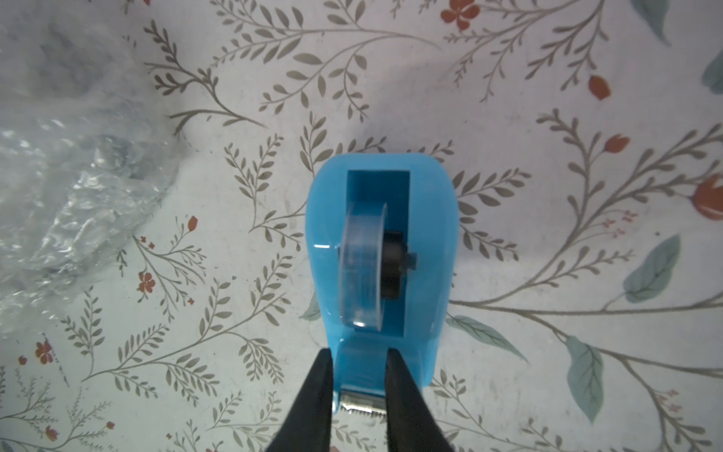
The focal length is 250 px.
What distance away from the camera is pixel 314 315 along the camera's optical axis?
0.141 meters

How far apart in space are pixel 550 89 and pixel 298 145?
0.118m

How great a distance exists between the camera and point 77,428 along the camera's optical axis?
0.601 ft

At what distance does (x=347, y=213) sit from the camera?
0.285ft

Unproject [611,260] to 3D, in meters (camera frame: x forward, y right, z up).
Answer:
(0.112, 0.113, -0.016)

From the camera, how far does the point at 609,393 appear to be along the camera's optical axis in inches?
4.64

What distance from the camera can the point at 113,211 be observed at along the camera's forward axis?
0.118 m

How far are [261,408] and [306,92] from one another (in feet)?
0.566

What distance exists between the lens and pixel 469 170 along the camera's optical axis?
0.119 m

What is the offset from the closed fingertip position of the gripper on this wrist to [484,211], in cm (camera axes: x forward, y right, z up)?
(2.4, 5.9, 5.5)

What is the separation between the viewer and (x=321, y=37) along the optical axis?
0.125 meters

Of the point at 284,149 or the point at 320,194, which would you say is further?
the point at 284,149

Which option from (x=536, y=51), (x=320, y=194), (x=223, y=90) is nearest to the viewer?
(x=320, y=194)

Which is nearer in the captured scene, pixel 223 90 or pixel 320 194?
pixel 320 194

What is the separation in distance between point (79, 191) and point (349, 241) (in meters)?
0.117

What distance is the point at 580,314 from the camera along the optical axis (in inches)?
4.59

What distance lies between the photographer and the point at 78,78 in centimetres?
11.1

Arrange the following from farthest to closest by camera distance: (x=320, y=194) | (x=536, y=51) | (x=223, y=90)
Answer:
(x=223, y=90) > (x=536, y=51) > (x=320, y=194)

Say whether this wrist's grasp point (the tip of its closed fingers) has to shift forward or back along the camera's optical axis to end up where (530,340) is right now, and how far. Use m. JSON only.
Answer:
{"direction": "forward", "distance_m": 0.027}

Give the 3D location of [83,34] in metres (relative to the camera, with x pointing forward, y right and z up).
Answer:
(0.115, -0.126, 0.079)

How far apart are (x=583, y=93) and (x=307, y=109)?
0.407ft

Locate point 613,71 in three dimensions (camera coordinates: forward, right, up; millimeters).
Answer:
(105, 106, 58)

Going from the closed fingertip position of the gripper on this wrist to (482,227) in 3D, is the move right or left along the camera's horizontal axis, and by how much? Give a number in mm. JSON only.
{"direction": "right", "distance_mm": 58}

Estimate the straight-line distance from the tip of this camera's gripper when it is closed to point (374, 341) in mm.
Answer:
15

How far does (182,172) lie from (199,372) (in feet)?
0.379

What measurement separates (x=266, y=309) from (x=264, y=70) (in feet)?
0.399
